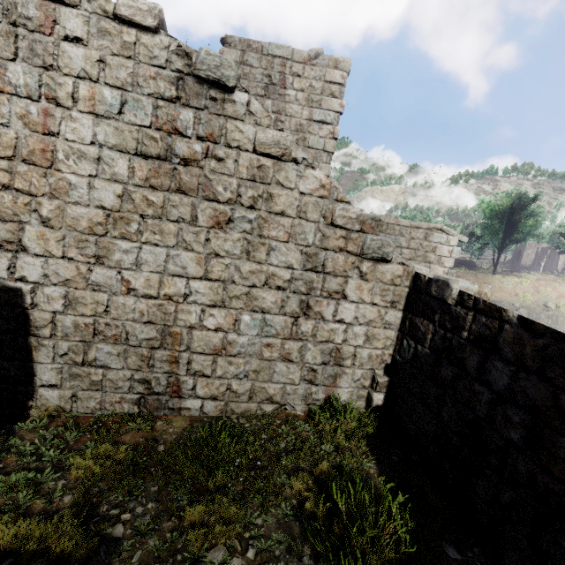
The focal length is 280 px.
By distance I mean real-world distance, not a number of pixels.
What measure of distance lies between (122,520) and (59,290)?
359 cm

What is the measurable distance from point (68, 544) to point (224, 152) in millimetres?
5505

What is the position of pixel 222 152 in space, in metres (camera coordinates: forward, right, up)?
(4.91, -1.05, 2.26)

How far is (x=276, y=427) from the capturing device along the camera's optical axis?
553 centimetres

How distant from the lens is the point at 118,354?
5.18 m

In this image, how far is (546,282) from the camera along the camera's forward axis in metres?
37.6

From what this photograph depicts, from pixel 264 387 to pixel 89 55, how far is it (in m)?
6.41

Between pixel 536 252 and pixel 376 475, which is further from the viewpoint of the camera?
pixel 536 252

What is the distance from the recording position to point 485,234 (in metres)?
39.2

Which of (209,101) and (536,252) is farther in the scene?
(536,252)

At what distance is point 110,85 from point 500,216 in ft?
157

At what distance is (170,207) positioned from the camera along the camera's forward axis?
4902 mm

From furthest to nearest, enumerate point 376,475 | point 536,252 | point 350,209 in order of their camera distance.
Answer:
1. point 536,252
2. point 350,209
3. point 376,475

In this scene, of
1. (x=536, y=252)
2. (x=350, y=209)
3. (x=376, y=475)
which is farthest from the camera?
(x=536, y=252)

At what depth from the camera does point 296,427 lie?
5.59 m

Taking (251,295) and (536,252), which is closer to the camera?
(251,295)

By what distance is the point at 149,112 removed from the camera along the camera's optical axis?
4.62 m

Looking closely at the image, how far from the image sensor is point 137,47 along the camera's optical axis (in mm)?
4461

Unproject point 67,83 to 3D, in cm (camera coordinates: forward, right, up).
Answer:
(438, -333, 309)

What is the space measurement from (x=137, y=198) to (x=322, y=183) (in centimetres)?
330

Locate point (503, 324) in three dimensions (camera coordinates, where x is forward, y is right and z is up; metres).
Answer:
(3.90, 3.06, -0.58)

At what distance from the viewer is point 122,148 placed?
15.2ft

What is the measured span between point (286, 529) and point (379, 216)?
33.3ft
